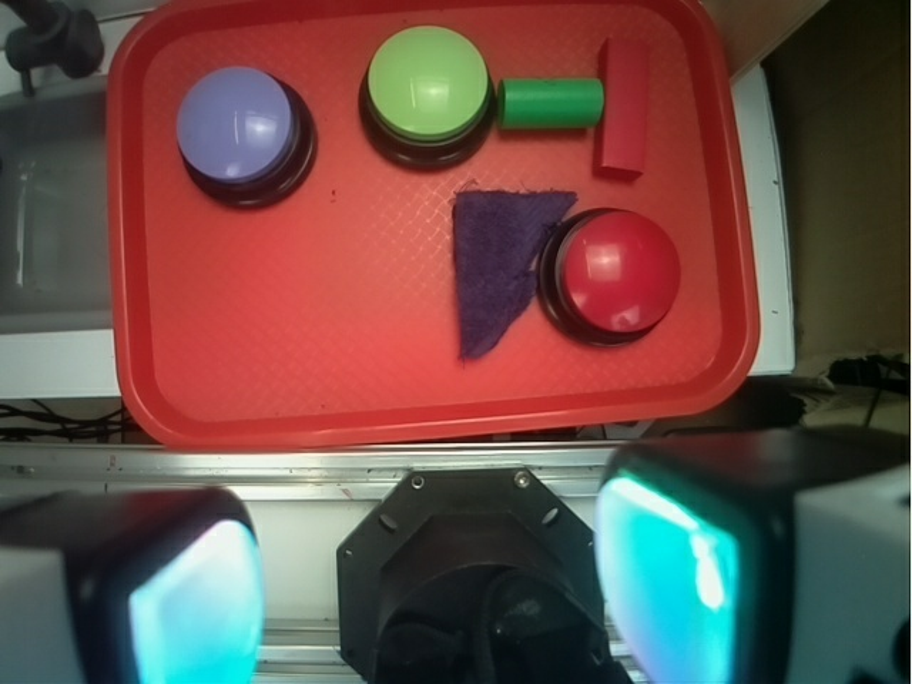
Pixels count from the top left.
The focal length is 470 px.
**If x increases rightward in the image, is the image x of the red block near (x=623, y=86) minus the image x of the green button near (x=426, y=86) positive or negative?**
Positive.

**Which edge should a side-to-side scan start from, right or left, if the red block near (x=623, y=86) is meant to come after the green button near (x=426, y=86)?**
Left.

